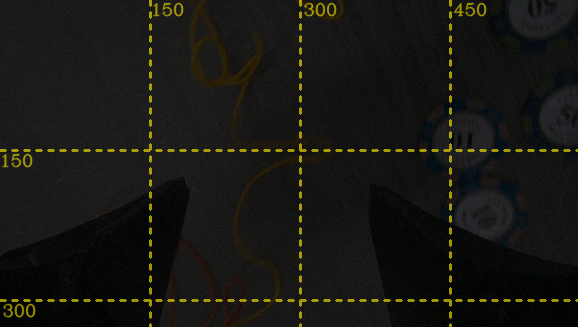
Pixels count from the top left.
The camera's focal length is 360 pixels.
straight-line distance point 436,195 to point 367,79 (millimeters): 70
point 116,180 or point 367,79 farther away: point 116,180
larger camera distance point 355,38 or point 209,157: point 209,157
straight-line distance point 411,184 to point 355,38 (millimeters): 79
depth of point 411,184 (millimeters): 187
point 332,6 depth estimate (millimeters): 168
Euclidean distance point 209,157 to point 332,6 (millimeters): 102
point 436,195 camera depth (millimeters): 187
